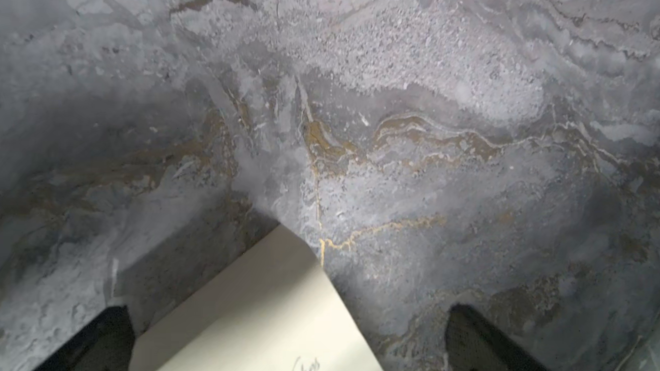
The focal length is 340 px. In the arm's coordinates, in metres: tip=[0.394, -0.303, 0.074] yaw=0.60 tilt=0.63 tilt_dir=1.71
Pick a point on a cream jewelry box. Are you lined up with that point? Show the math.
Cream jewelry box: at (261, 346)
Spot straight below the gripper: (269, 294)
Error right in the picture ≈ -0.003 m
Error up in the picture ≈ -0.016 m
Picture right, in the arm's axes = (cos(yaw), sin(yaw)) = (cos(0.60), sin(0.60)) = (0.825, 0.565)
Picture up, in the arm's axes = (-sin(yaw), cos(yaw)) = (-0.565, 0.825)
Move = error right × picture right + error up × picture up = -0.003 × (0.825, 0.565) + (-0.016) × (-0.565, 0.825) = (0.007, -0.015) m
Goal = tip + move = (0.394, -0.303) + (0.007, -0.015) = (0.401, -0.318) m
Distance to move = √(0.007² + (-0.015)²) = 0.017 m
Lined up (within 0.02 m)? 0.017 < 0.02, so yes
